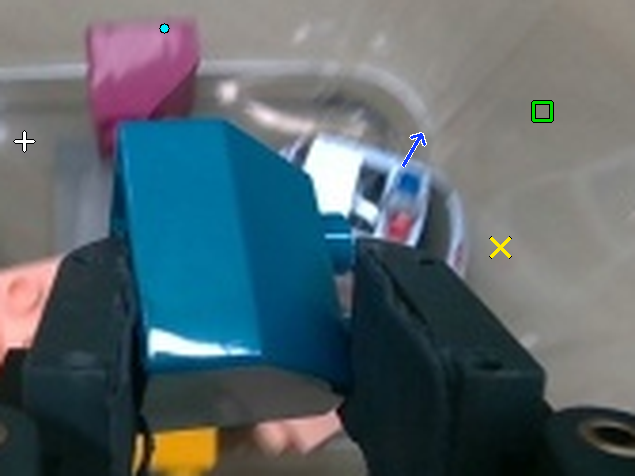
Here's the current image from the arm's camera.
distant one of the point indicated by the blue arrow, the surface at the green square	the point indicated by the blue arrow
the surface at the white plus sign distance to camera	25.0 cm
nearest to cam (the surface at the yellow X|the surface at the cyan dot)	the surface at the cyan dot
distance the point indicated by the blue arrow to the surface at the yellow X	4.4 cm
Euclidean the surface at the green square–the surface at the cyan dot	10.5 cm
